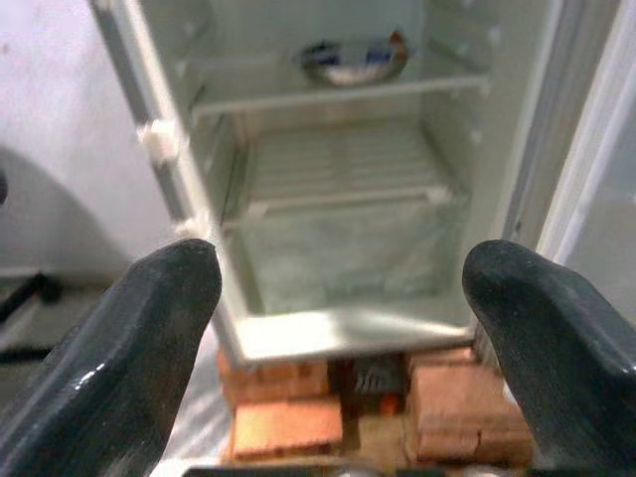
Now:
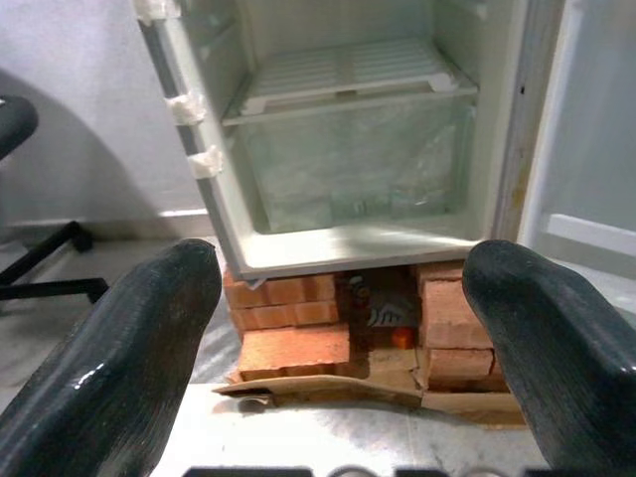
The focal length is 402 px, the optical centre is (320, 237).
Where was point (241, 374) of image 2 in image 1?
[237, 453]
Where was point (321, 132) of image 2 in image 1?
[320, 232]
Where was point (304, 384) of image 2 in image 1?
[299, 462]
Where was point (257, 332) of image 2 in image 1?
[250, 406]
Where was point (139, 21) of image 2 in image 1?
[149, 160]
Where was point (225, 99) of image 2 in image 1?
[222, 196]
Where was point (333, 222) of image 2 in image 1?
[327, 303]
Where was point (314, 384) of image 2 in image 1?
[309, 461]
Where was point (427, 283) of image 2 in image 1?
[419, 367]
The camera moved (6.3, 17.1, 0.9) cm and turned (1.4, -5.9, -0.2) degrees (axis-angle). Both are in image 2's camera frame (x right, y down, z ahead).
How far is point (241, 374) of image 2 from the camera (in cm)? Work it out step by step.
Match in image 1: (237, 453)
Lens distortion: small
Without the rotation = (237, 453) rotated by (-1.4, 5.9, 0.2) degrees = (278, 462)
Parallax in y = 462 - 374 = 88 px
Pixels from centre = 462 - 237 = 225 px
Depth = (focal length × move down - pixels from centre × move ahead) / parallax = (402 × 17.1 - 225 × 0.9) / 88 = (6874.2 - 202.5) / 88 = 6671.7 / 88 = 75.8 cm
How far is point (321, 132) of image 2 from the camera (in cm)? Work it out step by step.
Match in image 1: (320, 232)
Lens distortion: small
Without the rotation = (320, 232) rotated by (-1.4, 5.9, 0.2) degrees = (362, 242)
Parallax in y = 242 - 132 = 110 px
Pixels from centre = 242 - 237 = 5 px
Depth = (focal length × move down - pixels from centre × move ahead) / parallax = (402 × 17.1 - 5 × 0.9) / 110 = (6874.2 - 4.5) / 110 = 6869.7 / 110 = 62.5 cm
